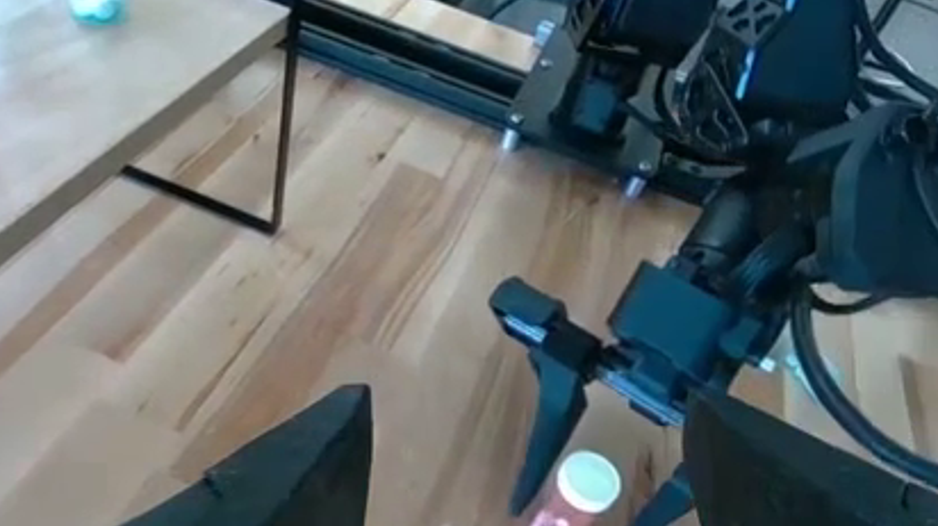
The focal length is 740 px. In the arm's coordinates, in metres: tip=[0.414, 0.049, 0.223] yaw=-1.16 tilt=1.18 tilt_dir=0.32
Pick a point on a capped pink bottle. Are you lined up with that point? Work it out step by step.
Capped pink bottle: pixel (572, 506)
Spot straight below the gripper: below the image
Error right in the image ≈ 0.074 m
Error up in the image ≈ 0.104 m
Image right, in the arm's axes = (cos(yaw), sin(yaw)) = (cos(-1.16), sin(-1.16)) = (0.399, -0.917)
Image up, in the arm's axes = (-sin(yaw), cos(yaw)) = (0.917, 0.399)
Move = error right * image right + error up * image up = 0.074 * (0.399, -0.917) + 0.104 * (0.917, 0.399) = (0.125, -0.026) m
Target = tip + move = (0.414, 0.049) + (0.125, -0.026) = (0.539, 0.023) m
Distance to move = sqrt(0.125^2 + (-0.026)^2) = 0.128 m
Lined up (within 0.02 m)? 0.128 >= 0.02, so no
